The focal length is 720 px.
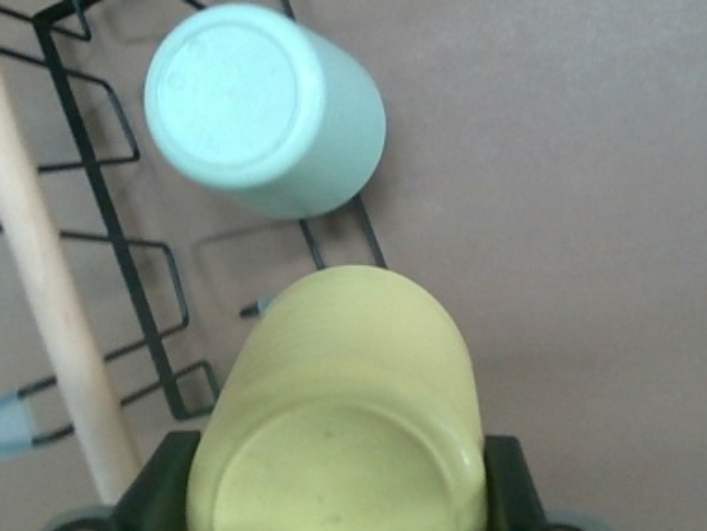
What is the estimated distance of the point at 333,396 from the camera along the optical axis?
130 millimetres

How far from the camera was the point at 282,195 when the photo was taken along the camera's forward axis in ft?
0.787

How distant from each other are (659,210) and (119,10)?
0.295 meters

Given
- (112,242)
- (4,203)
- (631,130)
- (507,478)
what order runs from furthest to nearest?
(112,242) > (631,130) > (4,203) > (507,478)

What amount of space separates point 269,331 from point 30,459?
31.3 cm

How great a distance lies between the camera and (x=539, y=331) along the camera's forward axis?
1.168ft

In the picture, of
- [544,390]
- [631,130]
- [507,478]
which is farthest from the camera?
[544,390]

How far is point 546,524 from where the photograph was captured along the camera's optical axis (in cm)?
11.9

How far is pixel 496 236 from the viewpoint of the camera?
35.4 centimetres

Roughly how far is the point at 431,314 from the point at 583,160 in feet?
0.629

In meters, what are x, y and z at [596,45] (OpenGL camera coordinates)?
(0.118, 0.107, -0.334)

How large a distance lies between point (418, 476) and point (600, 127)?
256 millimetres

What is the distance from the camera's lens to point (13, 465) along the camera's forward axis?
0.419 m

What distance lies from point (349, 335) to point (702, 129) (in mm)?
258

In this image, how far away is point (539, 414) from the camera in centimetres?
36.1

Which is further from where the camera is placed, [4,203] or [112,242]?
[112,242]

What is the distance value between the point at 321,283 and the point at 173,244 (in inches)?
8.51

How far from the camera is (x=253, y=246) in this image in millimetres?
378

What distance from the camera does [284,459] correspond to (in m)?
0.132

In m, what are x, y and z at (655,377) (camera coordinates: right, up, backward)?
(0.148, -0.055, -0.348)

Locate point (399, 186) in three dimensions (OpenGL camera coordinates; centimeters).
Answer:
(2.4, 4.0, -36.0)

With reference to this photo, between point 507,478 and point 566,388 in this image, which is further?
point 566,388

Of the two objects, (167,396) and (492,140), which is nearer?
(492,140)
